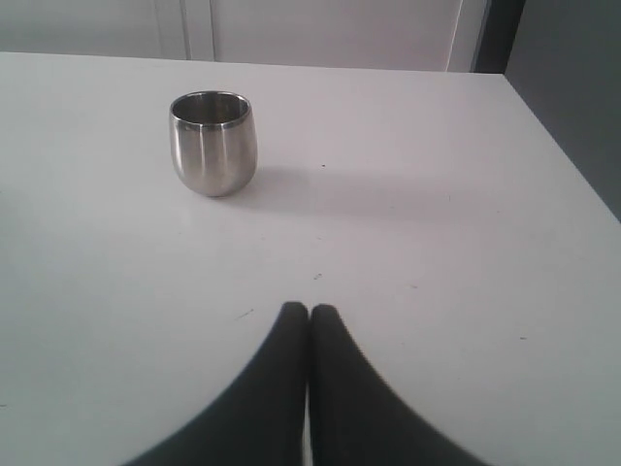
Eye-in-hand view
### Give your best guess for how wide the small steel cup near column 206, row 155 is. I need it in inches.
2.8 inches.

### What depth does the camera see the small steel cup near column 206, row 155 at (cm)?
39.8 centimetres.

